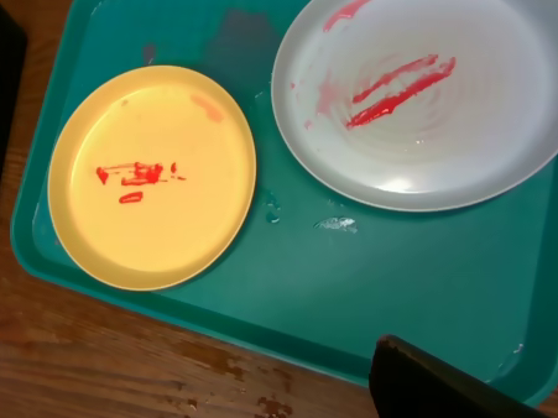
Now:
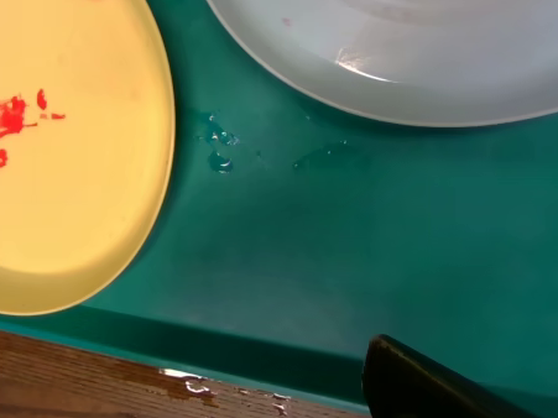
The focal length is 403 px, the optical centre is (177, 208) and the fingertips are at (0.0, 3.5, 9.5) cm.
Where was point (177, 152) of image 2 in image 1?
[250, 208]
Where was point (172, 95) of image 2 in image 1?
[254, 177]
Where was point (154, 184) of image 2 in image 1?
[231, 225]
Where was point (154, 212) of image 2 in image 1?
[229, 238]
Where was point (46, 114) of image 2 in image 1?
[174, 176]
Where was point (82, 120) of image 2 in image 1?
[196, 182]
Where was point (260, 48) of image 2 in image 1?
[305, 160]
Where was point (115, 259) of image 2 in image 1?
[198, 264]
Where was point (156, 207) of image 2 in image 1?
[231, 236]
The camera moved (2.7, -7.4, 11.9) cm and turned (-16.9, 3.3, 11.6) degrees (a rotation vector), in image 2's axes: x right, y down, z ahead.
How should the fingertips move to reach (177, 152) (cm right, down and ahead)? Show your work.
In image 1: (250, 208)
Lens distortion: small
With the camera's turn undone = (250, 208) rotated by (16.9, -3.3, -11.6) degrees = (215, 74)
Shift in y = 74 - 152 = -78 px
Pixels from centre = 74 - 208 = -134 px
Depth = (focal length * move down - pixels from centre * move ahead) / shift = (403 * (-7.4) - (-134) * 11.9) / (-78) = (-2982.2 - (-1594.6)) / (-78) = -1387.6 / (-78) = 17.8 cm
Right of the camera = (x - centre x) * depth / focal length = (177 - 177) * 17.8 / 403 = 0.0 cm
Down from the camera = (y - centre y) * depth / focal length = (152 - 208) * 17.8 / 403 = -2.5 cm
Offset = (right, down, depth) - fingertips = (0.0, -2.5, 17.8) - (0.0, 3.5, 9.5) = (0.0, -6.0, 8.3) cm
Would closing now pinch that exact spot? no
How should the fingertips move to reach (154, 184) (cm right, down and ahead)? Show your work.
In image 1: (231, 225)
Lens distortion: small
With the camera's turn undone = (231, 225) rotated by (16.9, -3.3, -11.6) degrees = (199, 96)
Shift in y = 96 - 184 = -88 px
Pixels from centre = 96 - 208 = -112 px
Depth = (focal length * move down - pixels from centre * move ahead) / shift = (403 * (-7.4) - (-112) * 11.9) / (-88) = (-2982.2 - (-1332.8)) / (-88) = -1649.4 / (-88) = 18.7 cm
Right of the camera = (x - centre x) * depth / focal length = (154 - 177) * 18.7 / 403 = -1.1 cm
Down from the camera = (y - centre y) * depth / focal length = (184 - 208) * 18.7 / 403 = -1.1 cm
Offset = (right, down, depth) - fingertips = (-1.1, -1.1, 18.7) - (0.0, 3.5, 9.5) = (-1.1, -4.6, 9.2) cm
Would closing now pinch that exact spot? no
